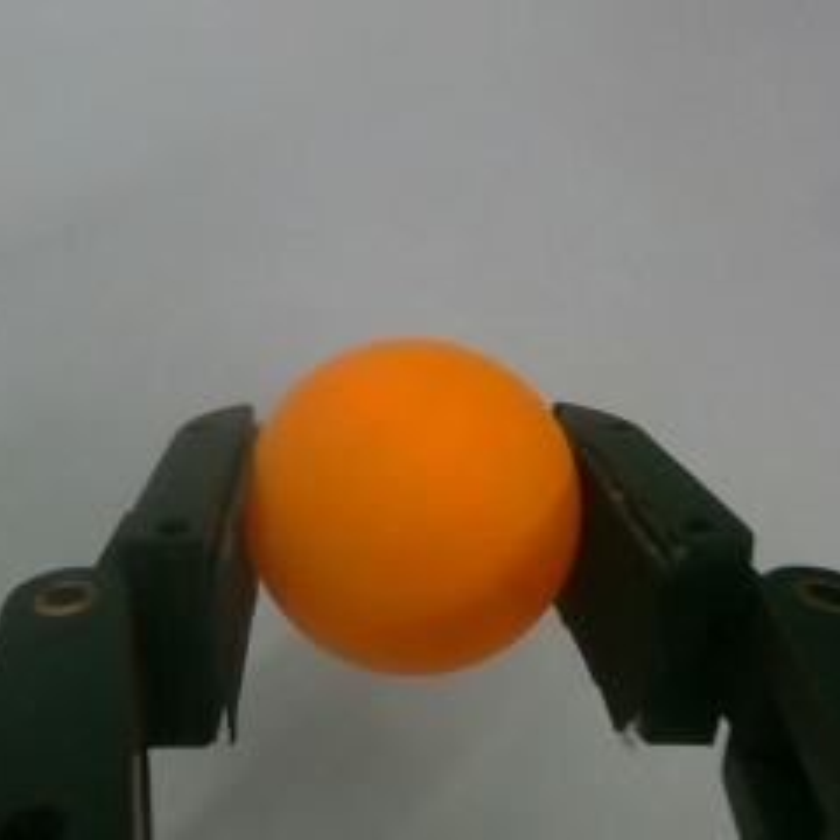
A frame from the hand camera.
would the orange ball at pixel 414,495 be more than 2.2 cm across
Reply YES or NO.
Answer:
YES
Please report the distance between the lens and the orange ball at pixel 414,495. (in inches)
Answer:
about 2.7 in
